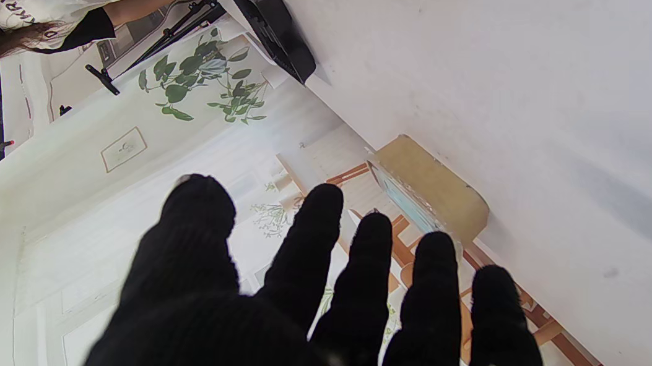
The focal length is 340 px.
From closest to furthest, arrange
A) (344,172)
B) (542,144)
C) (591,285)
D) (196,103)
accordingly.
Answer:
(542,144)
(591,285)
(344,172)
(196,103)

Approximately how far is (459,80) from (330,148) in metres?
0.535

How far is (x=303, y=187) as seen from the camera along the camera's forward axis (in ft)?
2.402

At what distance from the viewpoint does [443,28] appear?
0.711 ft

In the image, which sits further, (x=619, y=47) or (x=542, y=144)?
(x=542, y=144)

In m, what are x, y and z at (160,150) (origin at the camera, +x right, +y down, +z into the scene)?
(-0.437, -0.085, 0.898)

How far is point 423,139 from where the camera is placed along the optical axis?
36.8cm

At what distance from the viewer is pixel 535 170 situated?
239mm

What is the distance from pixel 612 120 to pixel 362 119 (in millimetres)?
365

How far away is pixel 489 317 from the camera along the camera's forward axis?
11.3 centimetres

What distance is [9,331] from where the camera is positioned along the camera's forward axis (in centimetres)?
68.3

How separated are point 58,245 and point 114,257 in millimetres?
175

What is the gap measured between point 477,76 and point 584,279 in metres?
0.204

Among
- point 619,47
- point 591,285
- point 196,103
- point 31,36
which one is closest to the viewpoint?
point 619,47

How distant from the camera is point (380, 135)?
48.4 cm

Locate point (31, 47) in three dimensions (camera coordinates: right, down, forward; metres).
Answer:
(-1.025, -0.469, 1.190)

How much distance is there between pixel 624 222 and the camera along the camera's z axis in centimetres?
19.8

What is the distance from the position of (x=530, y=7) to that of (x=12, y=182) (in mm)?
1279

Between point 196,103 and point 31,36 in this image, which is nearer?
point 196,103

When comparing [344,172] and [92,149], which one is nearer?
[344,172]

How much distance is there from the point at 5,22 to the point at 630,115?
1.558 metres

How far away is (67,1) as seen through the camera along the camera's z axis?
3.587ft

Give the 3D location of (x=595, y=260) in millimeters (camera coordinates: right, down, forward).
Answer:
(205, 59, 250)
